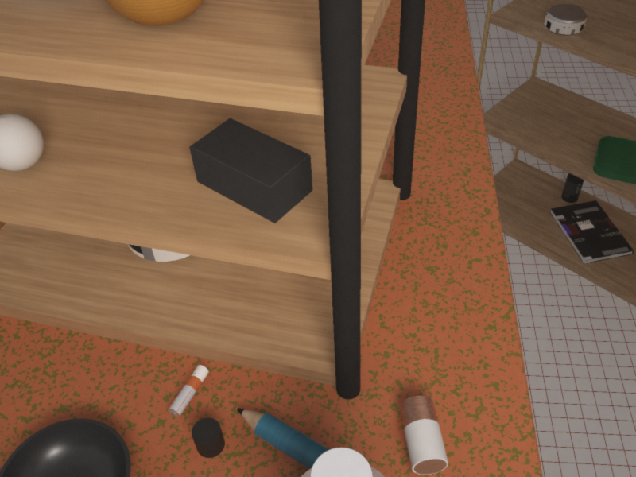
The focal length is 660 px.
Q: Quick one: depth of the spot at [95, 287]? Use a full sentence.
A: The camera sees the spot at [95, 287] at a depth of 59.7 centimetres.
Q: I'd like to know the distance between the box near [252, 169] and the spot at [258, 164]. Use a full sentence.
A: The distance from the box near [252, 169] to the spot at [258, 164] is 0.7 centimetres.
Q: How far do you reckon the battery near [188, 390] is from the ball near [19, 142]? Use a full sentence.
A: The direct distance between the battery near [188, 390] and the ball near [19, 142] works out to 22.6 centimetres.
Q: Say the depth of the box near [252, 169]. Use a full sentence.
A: From the viewpoint of this photo, the box near [252, 169] is 44.4 centimetres away.
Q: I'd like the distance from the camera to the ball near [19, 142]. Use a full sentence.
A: The ball near [19, 142] has a depth from the camera of 48.2 centimetres.
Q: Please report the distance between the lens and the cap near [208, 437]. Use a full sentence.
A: The range from the camera to the cap near [208, 437] is 48.4 centimetres.
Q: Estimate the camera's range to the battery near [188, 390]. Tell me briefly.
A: The battery near [188, 390] is at a depth of 52.5 centimetres.
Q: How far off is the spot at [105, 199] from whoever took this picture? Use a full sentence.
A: The z-distance from the camera to the spot at [105, 199] is 48.2 centimetres.
